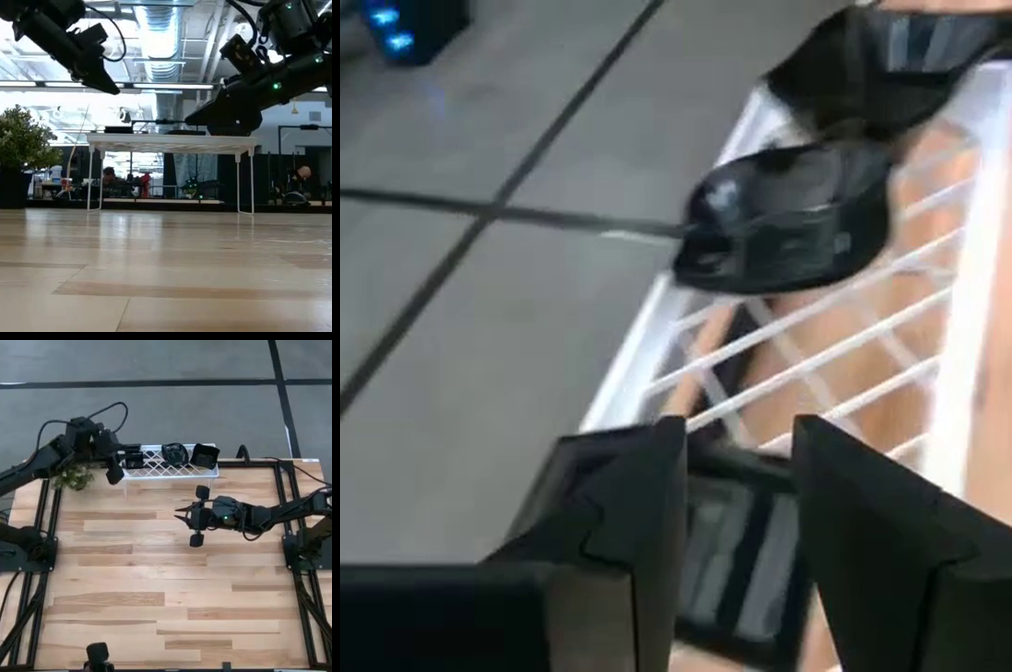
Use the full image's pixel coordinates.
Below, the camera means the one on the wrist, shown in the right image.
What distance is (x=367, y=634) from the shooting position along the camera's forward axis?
36mm

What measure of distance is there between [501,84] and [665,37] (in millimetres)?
733

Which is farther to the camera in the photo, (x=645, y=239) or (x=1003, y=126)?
(x=645, y=239)

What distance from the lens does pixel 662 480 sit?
0.08m

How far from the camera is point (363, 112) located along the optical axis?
8.998ft

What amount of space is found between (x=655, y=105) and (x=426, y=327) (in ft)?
3.76

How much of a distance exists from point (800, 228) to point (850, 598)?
19.6 centimetres

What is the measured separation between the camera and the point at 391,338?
1.78 metres

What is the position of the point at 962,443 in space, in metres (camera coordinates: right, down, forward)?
(0.099, 0.037, 0.205)

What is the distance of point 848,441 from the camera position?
9.2 cm

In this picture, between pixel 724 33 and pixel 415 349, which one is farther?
pixel 724 33

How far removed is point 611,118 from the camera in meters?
2.25

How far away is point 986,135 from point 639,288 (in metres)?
1.40

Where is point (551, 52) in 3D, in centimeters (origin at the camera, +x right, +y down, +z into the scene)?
(-54.9, -125.5, 269.3)

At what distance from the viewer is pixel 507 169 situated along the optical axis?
7.232 ft

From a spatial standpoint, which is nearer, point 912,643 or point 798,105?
point 912,643

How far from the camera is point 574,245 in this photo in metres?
1.85

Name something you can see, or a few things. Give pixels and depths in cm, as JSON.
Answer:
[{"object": "square plate", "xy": [730, 563], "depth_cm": 18.8}, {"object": "rounded plate", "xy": [786, 216], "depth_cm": 26.2}]
